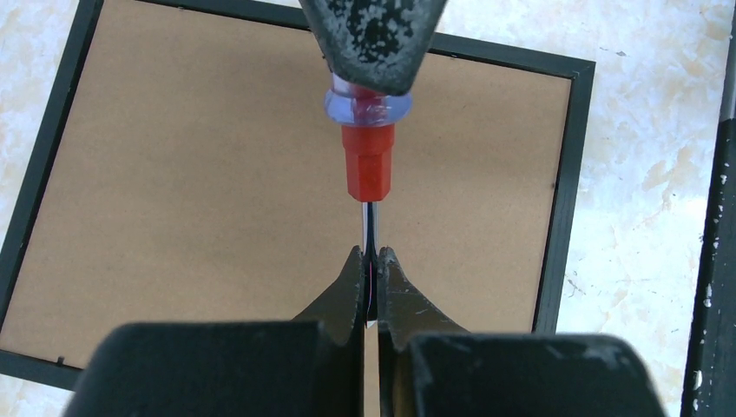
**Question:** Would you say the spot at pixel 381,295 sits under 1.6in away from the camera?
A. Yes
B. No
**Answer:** B. No

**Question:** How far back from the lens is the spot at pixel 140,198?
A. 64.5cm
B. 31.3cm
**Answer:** B. 31.3cm

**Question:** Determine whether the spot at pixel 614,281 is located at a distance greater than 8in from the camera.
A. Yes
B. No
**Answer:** A. Yes

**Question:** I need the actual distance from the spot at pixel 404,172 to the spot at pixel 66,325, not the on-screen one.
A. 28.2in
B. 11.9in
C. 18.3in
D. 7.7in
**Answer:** B. 11.9in

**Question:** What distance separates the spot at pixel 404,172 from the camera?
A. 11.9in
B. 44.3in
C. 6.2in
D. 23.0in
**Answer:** A. 11.9in

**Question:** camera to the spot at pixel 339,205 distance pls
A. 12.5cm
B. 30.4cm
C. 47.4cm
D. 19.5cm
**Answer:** B. 30.4cm

